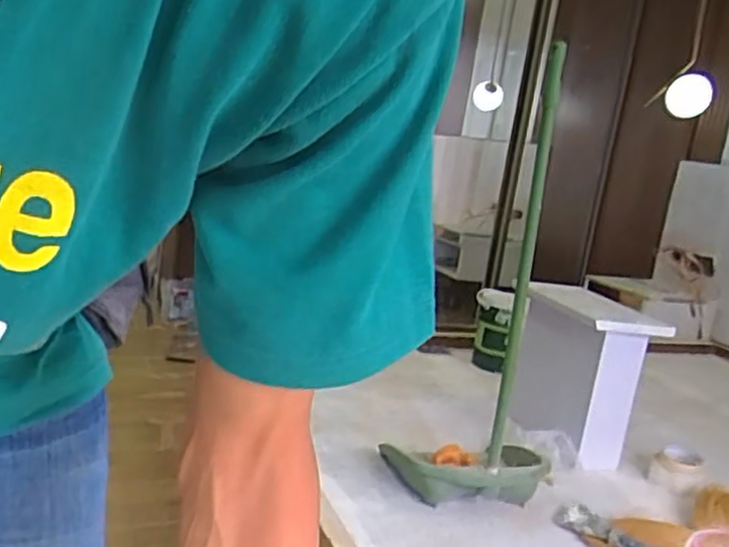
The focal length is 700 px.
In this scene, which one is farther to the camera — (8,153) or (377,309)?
(377,309)

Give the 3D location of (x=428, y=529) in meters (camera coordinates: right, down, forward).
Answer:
(0.111, 0.446, 1.227)

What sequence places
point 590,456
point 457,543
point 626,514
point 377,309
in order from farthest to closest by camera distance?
point 590,456 > point 626,514 > point 457,543 > point 377,309

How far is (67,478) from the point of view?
49.3 cm

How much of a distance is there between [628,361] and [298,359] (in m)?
1.323

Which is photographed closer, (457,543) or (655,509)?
(457,543)

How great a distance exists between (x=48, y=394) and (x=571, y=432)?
122.2 cm

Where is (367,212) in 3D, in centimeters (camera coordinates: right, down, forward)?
(0.1, -2.5, 28.8)

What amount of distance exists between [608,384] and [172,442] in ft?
4.397

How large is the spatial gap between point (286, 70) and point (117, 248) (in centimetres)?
11.4

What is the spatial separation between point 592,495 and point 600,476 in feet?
0.346

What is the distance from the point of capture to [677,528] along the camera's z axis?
4.276 ft

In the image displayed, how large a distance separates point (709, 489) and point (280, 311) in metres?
1.486

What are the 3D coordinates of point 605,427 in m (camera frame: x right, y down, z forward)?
(0.505, 0.324, 1.492)

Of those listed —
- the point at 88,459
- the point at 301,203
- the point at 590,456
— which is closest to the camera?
the point at 301,203

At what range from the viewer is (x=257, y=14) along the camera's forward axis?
227 millimetres

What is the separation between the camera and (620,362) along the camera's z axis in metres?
1.488

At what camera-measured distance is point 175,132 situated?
248 mm

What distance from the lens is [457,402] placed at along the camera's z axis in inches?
78.51

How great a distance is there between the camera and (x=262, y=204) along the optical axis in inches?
11.24

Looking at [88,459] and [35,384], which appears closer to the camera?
[35,384]

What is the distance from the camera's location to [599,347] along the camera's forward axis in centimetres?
150.4

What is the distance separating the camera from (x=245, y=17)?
228mm
